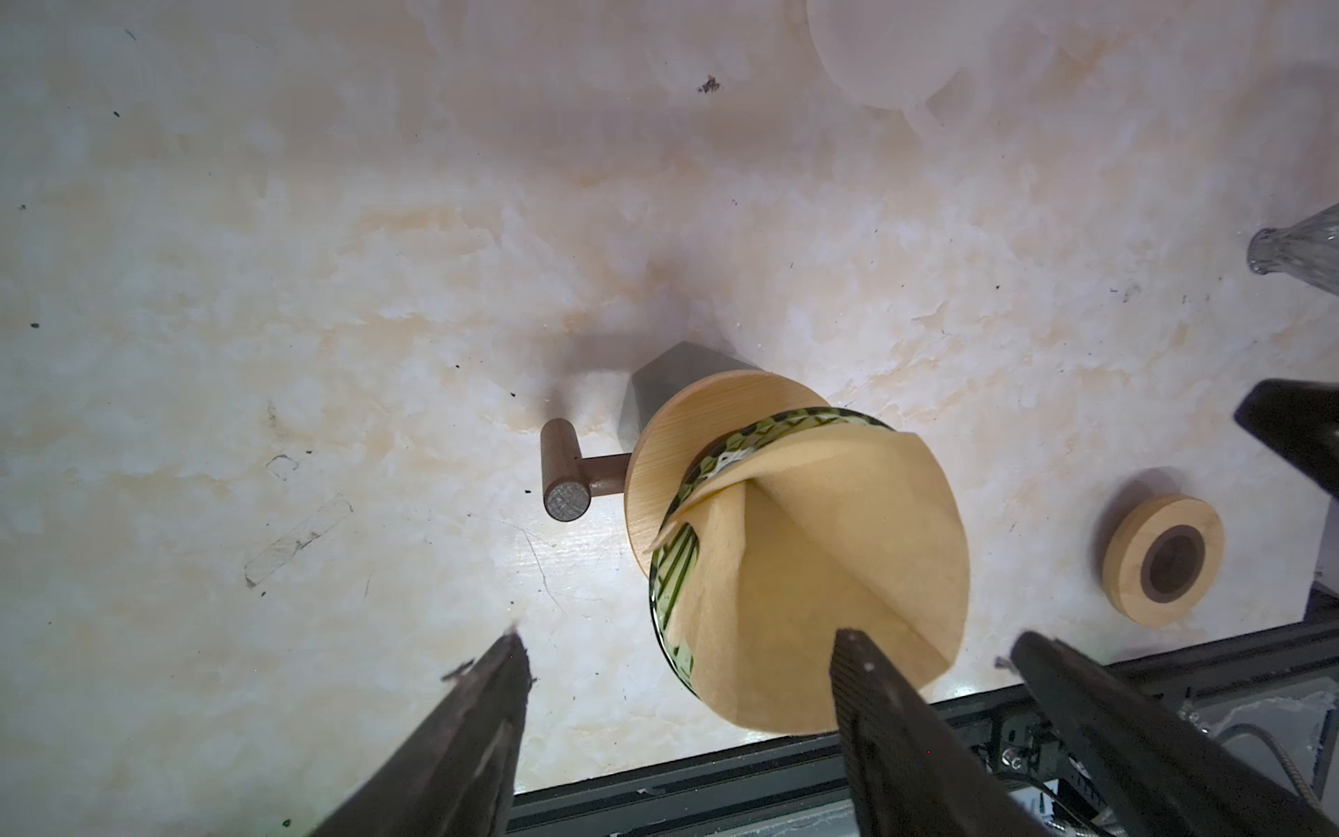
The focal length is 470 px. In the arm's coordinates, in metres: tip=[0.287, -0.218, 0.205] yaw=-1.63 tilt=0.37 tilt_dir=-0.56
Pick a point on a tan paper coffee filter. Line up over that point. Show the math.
Tan paper coffee filter: pixel (811, 538)
Spot straight below the gripper: (654, 593)
Error right in the picture ≈ 0.069 m
Error up in the picture ≈ -0.014 m (measured in the arm's xy plane; from this camera angle, the point appears above the landing spot)
Picture right, in the arm's axes = (cos(yaw), sin(yaw)) = (cos(-1.63), sin(-1.63)) = (-0.059, -0.998)
Picture up, in the arm's axes = (-sin(yaw), cos(yaw)) = (0.998, -0.059)
Move = error right × picture right + error up × picture up = 0.069 × (-0.059, -0.998) + (-0.014) × (0.998, -0.059) = (-0.018, -0.068) m
Goal = tip + move = (0.287, -0.218) + (-0.018, -0.068) = (0.269, -0.286) m
Distance to move = √((-0.018)² + (-0.068)²) = 0.070 m
Already lined up (within 0.02 m)? 0.070 ≥ 0.02, so no
